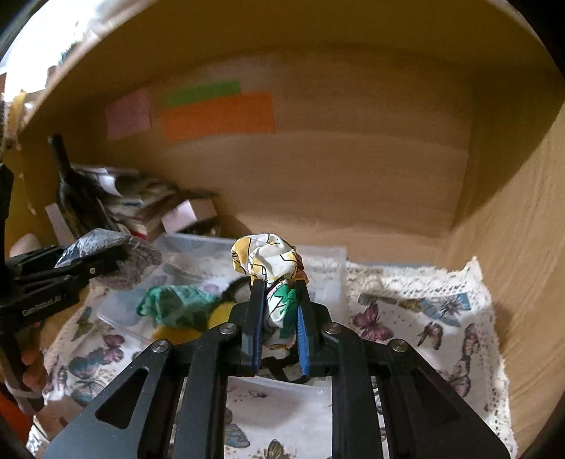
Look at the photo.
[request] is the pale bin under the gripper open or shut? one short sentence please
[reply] the bin is open at the top.
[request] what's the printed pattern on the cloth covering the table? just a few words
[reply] butterflies on white
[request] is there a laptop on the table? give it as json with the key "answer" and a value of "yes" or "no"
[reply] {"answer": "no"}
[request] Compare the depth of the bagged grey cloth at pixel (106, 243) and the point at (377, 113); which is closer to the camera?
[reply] The bagged grey cloth at pixel (106, 243).
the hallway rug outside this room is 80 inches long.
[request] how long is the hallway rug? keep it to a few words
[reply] 80 inches
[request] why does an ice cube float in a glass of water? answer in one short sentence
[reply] ice is less dense than liquid water, so it floats.
